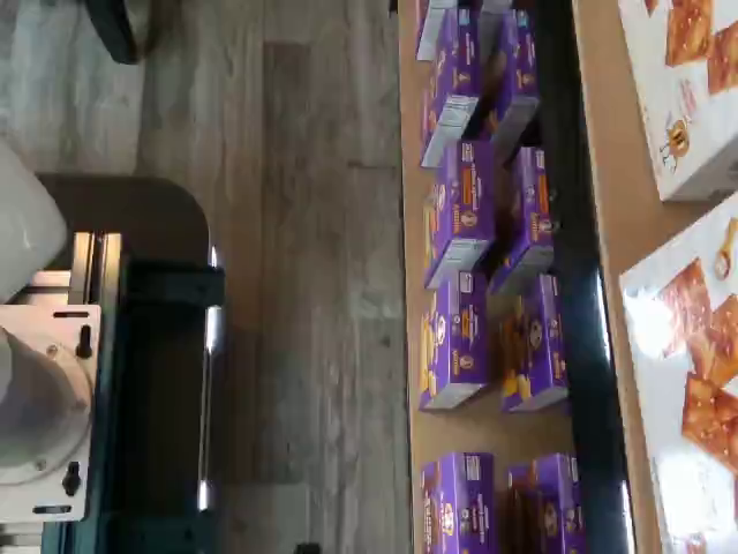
From the camera, how far is point (363, 24)?
Answer: Roughly 114.7 cm.
How far back from the lens is point (260, 137)?
Answer: It's about 107.4 cm away.
Camera-to-point (4, 118) range?
Answer: I'd estimate 105.3 cm.
distance camera point (352, 171)
Answer: Roughly 106.9 cm from the viewpoint.
Point (168, 114): less than 200 cm from camera?
Answer: yes
